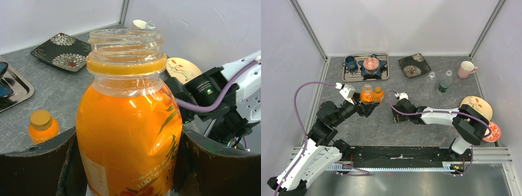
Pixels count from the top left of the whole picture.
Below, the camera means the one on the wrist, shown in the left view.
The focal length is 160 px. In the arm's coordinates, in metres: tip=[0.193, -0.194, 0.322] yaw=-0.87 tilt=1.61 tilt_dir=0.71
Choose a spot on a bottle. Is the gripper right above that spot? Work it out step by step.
Bottle: pixel (128, 134)
Where the gripper would land: (101, 191)
Offset right in the image ≈ -0.014 m, after correcting for the viewing angle (in raw pixels, the point is right of the landing spot)
Offset up in the image ≈ -0.048 m, after correcting for the viewing angle (in raw pixels, the point is above the landing spot)
Image right, in the arm's axes = (cos(yaw), sin(yaw)) = (cos(-0.87), sin(-0.87)) = (0.645, -0.764)
Image up, in the arm's axes = (-sin(yaw), cos(yaw)) = (0.764, 0.645)
Move = offset right * image right + offset up * image up = -0.014 * (0.645, -0.764) + (-0.048) * (0.764, 0.645) = (-0.046, -0.020) m
New position = tip + move = (0.193, -0.194) + (-0.046, -0.020) = (0.147, -0.214) m
Distance to move = sqrt((-0.046)^2 + (-0.020)^2) = 0.050 m
Lined up (within 0.02 m)? 0.050 >= 0.02, so no
